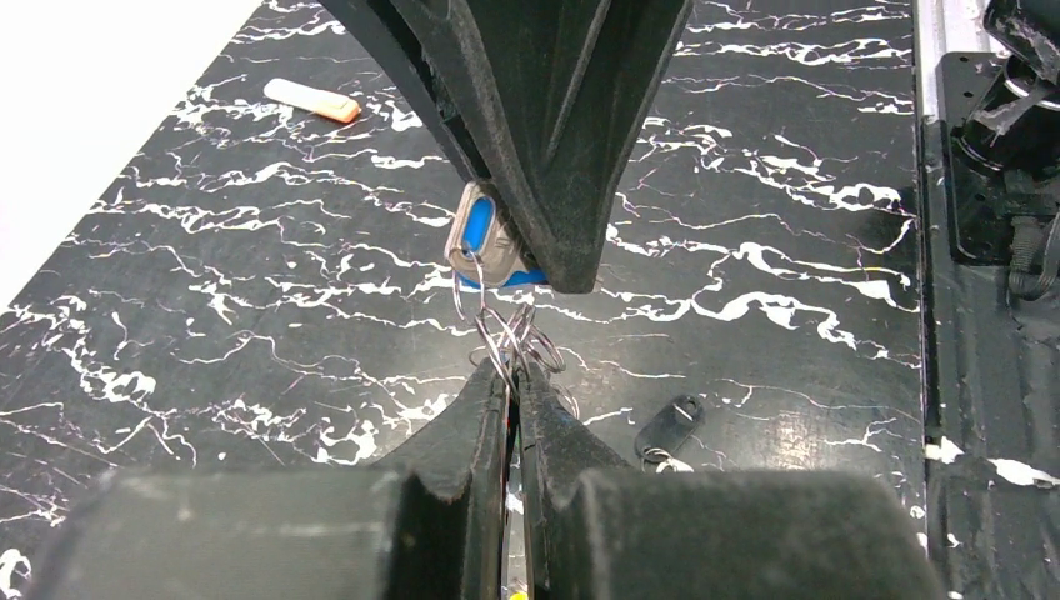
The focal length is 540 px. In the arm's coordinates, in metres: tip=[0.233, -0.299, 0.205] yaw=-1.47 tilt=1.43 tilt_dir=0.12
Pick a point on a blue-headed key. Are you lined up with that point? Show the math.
Blue-headed key: at (484, 236)
Going straight down, the gripper lands at: (570, 507)
Error right in the image ≈ 0.001 m
Error up in the image ≈ 0.017 m
Image right, in the arm's axes = (cos(yaw), sin(yaw)) = (cos(-1.47), sin(-1.47)) = (0.101, -0.995)
Image up, in the arm's axes = (-sin(yaw), cos(yaw)) = (0.995, 0.101)
Move = error right · image right + error up · image up = 0.001 · (0.101, -0.995) + 0.017 · (0.995, 0.101) = (0.017, 0.001) m
Goal = tip + move = (0.233, -0.299) + (0.017, 0.001) = (0.250, -0.298) m
Length of the move = √(0.017² + 0.001²) = 0.017 m
Lined up (within 0.02 m)? 0.017 < 0.02, so yes
